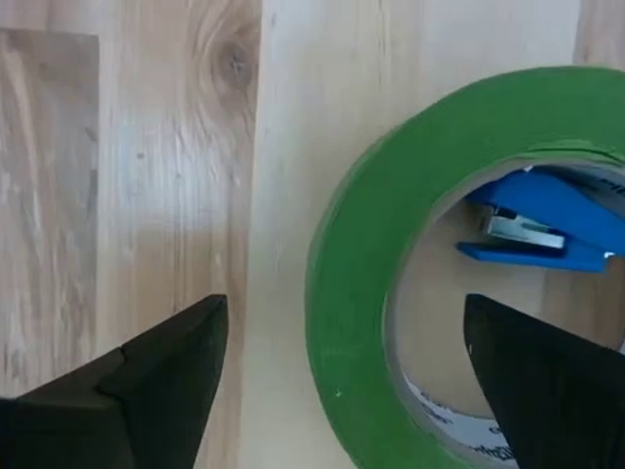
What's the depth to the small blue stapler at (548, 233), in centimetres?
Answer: The small blue stapler at (548, 233) sits about 10.5 cm away.
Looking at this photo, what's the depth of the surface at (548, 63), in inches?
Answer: Somewhere near 4.6 in.
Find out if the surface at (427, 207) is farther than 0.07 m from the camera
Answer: Yep.
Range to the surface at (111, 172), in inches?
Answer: About 4.6 in.
